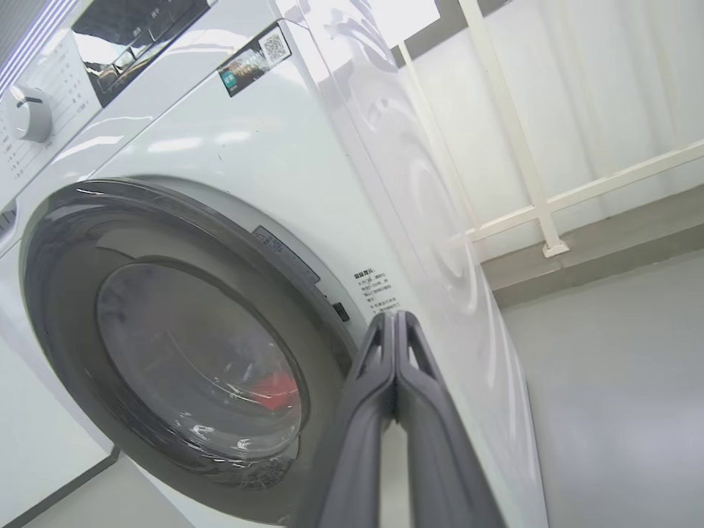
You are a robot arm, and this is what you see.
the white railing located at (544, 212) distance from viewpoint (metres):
1.182
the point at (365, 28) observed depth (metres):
0.515
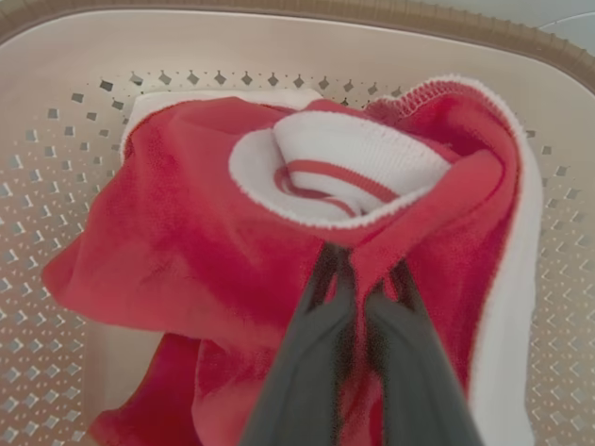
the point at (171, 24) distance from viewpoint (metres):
0.249
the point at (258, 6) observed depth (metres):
0.236
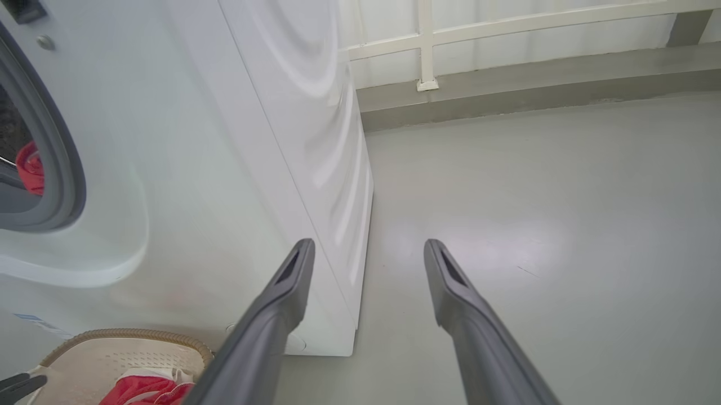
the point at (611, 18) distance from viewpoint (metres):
0.841
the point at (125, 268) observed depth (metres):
0.314
